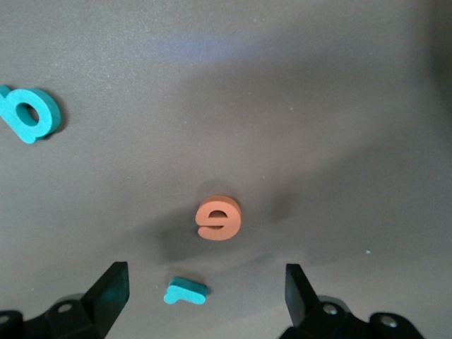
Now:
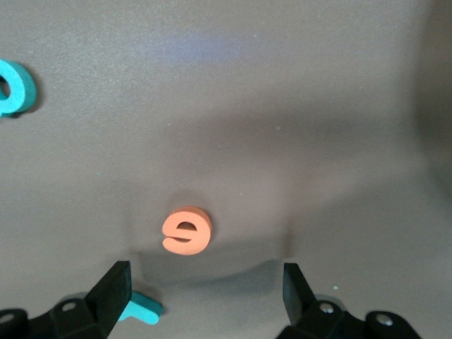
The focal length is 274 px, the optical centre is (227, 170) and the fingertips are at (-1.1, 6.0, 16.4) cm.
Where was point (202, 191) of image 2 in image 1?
[226, 179]
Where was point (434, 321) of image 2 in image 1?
out of view
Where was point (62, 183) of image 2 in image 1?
[99, 191]
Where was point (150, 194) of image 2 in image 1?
[179, 189]
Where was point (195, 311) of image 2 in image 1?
[238, 288]
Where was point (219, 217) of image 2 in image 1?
[247, 200]
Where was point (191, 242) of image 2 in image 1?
[224, 228]
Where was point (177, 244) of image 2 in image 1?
[211, 232]
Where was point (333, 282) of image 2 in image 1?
[365, 246]
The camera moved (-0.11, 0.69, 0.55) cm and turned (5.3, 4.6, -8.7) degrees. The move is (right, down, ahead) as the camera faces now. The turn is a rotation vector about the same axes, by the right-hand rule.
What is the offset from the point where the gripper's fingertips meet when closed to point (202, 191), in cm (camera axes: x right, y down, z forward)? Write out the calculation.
Same point in image 1: (226, 179)
Lens distortion: small
Without the rotation = (226, 179) rotated by (-5.3, -4.6, 8.7) degrees = (201, 203)
Shift in y = 203 - 191 = 12 px
Pixels from centre = 203 - 170 = 33 px
Depth = (focal length × move down - pixels from centre × move ahead) / shift = (274 × 0.69 - 33 × 0.55) / 12 = (189.06 - 18.15) / 12 = 170.91 / 12 = 14.2 cm
Right of the camera = (x - centre x) × depth / focal length = (202 - 227) × 14.2 / 274 = -1.3 cm
Down from the camera = (y - centre y) × depth / focal length = (191 - 170) × 14.2 / 274 = 1.1 cm
Offset = (right, down, depth) - fingertips = (-1.3, 1.1, 14.2) - (-1.1, 6.0, 16.4) = (-0.2, -4.9, -2.2) cm
Between the fingers? no
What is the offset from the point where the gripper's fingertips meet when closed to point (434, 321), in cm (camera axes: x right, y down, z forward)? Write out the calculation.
Same point in image 1: out of view, so can't triangulate
Estimated depth ≈ 16.4 cm
Right of the camera = (x - centre x) × depth / focal length = (434 - 227) × 16.4 / 274 = 12.4 cm
Down from the camera = (y - centre y) × depth / focal length = (321 - 170) × 16.4 / 274 = 9.0 cm
Offset = (right, down, depth) - fingertips = (12.4, 9.0, 16.4) - (-1.1, 6.0, 16.4) = (13.5, 3.0, 0.0) cm
Between the fingers? no
